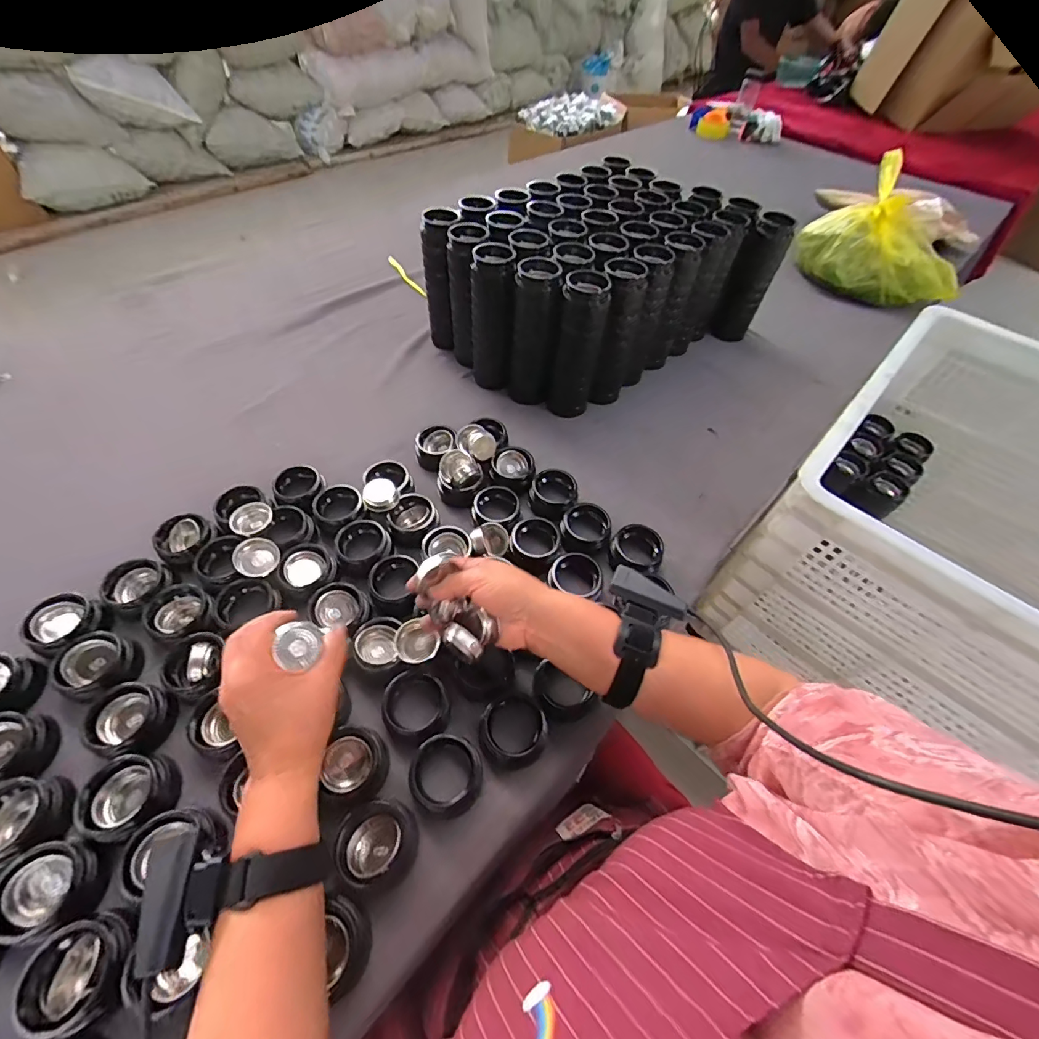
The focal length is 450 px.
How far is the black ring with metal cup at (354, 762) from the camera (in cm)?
41.3
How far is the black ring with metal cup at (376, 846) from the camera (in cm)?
37.9
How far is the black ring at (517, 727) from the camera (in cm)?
44.4
